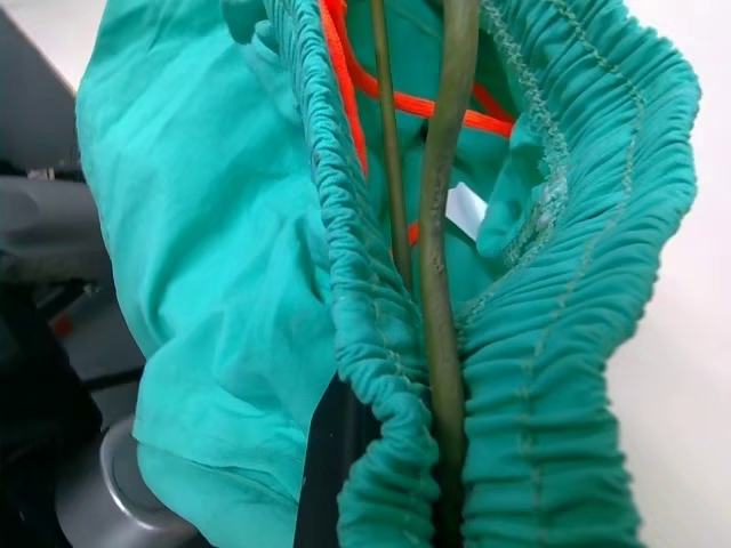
### What distance separates the spot at (x=479, y=525) from the camera, in m? Return JSON.
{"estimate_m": 0.061}

### Find the gathered waistband. Give the pixel, then the depth in m. Return JSON.
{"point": [537, 343], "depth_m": 0.067}

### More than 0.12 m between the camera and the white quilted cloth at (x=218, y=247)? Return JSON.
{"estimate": null}

### How much greater is the camera distance to the spot at (x=298, y=315) than to the spot at (x=390, y=497), in m? Return JSON.
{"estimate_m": 0.055}

